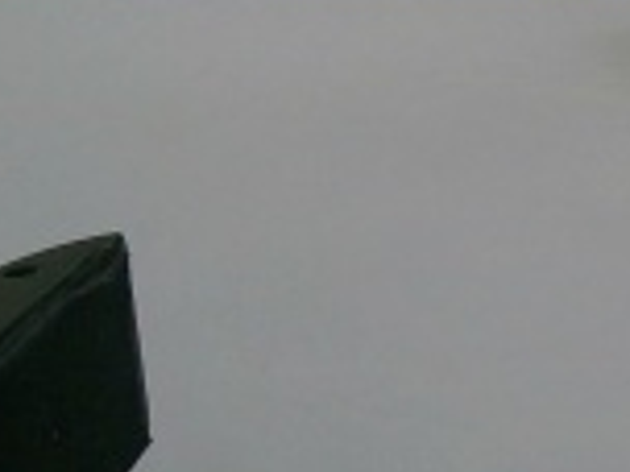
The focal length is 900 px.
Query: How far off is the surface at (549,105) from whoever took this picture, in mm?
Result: Around 356 millimetres.
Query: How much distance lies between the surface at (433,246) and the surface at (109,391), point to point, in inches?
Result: Best guess: 7.3 inches.
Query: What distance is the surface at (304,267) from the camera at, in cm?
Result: Roughly 25.0 centimetres from the viewpoint.
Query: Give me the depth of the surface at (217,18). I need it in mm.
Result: It's 381 millimetres away.
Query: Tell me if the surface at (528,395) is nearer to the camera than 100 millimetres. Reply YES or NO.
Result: NO
